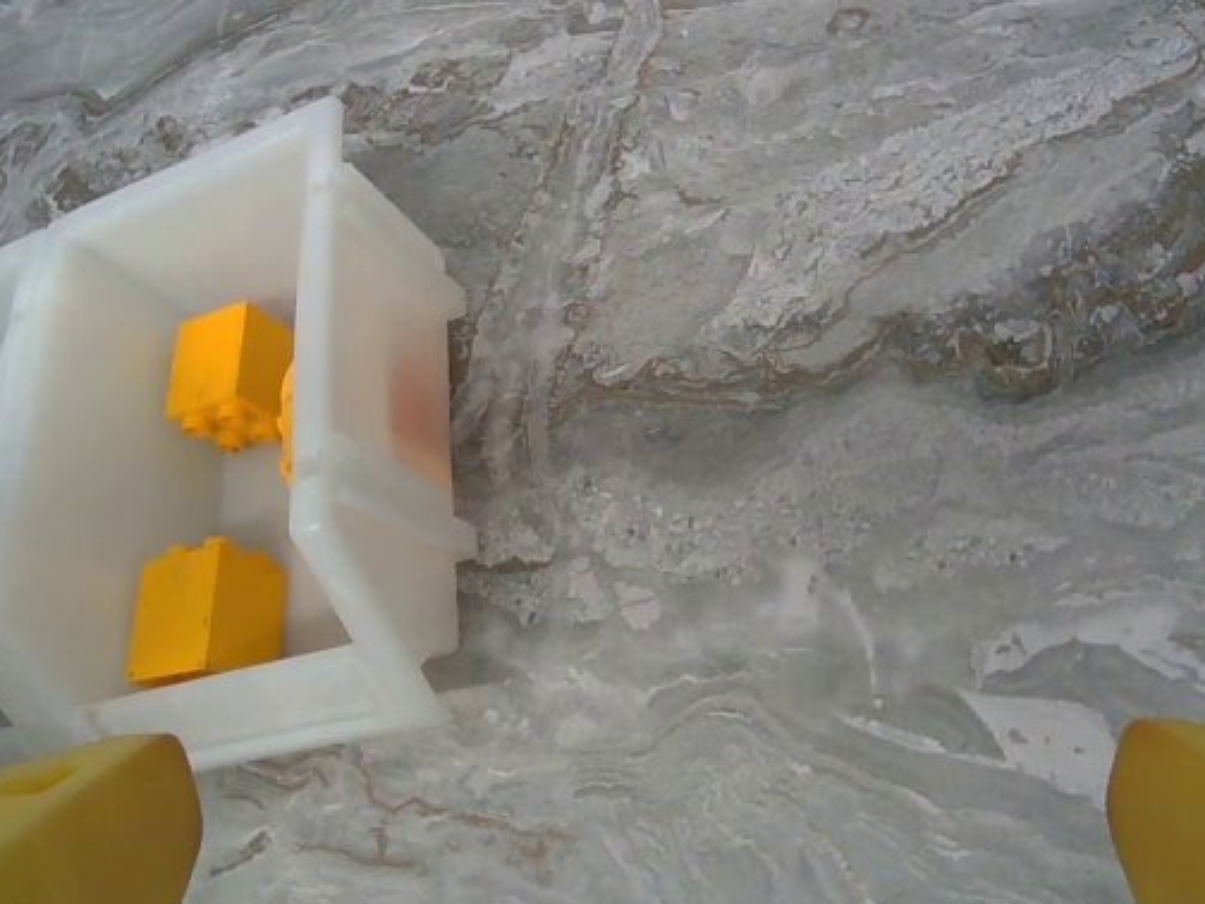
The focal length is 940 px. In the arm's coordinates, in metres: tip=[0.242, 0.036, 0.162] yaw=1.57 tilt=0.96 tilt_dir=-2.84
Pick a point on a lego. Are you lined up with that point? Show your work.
Lego: pixel (213, 599)
Spot straight below the gripper: (903, 828)
Offset right in the image ≈ -0.192 m
Offset up in the image ≈ 0.068 m
Image right, in the arm's axes = (cos(yaw), sin(yaw)) = (cos(1.57), sin(1.57)) = (0.001, 1.000)
Image up, in the arm's axes = (-sin(yaw), cos(yaw)) = (-1.000, 0.001)
Move = offset right × image right + offset up × image up = -0.192 × (0.001, 1.000) + 0.068 × (-1.000, 0.001) = (-0.068, -0.192) m
Goal = tip + move = (0.242, 0.036) + (-0.068, -0.192) = (0.174, -0.156) m
Length of the move = √((-0.068)² + (-0.192)²) = 0.204 m
Lined up (within 0.02 m)? 0.204 ≥ 0.02, so no
